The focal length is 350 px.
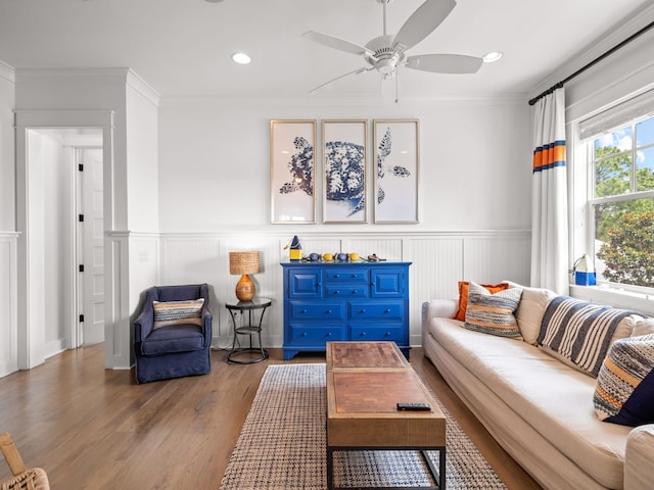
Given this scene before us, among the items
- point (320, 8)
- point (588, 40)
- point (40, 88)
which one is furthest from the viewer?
point (40, 88)

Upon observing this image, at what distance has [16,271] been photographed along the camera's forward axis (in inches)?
134

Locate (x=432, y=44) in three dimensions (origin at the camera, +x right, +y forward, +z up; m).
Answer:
(0.90, 2.95, 1.71)

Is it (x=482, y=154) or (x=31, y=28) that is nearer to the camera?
(x=31, y=28)

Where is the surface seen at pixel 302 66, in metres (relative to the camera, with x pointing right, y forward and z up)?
(-0.23, 3.32, 1.71)

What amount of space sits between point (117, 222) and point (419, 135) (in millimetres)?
3401

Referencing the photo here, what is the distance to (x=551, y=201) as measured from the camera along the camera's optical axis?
350 centimetres

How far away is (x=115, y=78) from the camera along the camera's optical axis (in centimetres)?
342

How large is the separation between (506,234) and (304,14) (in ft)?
10.3

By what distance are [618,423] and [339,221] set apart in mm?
2981

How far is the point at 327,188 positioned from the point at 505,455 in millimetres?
2968

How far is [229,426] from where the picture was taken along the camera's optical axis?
2.34 m

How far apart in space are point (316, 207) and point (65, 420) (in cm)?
289

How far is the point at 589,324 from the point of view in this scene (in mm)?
2264

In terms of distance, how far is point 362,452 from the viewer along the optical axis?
6.61ft

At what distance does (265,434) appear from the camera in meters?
2.20

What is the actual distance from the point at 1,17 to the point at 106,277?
219 centimetres

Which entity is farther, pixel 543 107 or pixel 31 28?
pixel 543 107

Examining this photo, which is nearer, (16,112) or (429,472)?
(429,472)

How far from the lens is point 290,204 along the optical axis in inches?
160

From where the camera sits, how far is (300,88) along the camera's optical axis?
3.79 m

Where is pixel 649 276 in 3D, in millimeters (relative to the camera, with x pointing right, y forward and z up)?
(2574, 2764, -249)

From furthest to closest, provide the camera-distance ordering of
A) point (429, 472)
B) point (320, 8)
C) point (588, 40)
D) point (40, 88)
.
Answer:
point (40, 88) > point (588, 40) > point (320, 8) > point (429, 472)
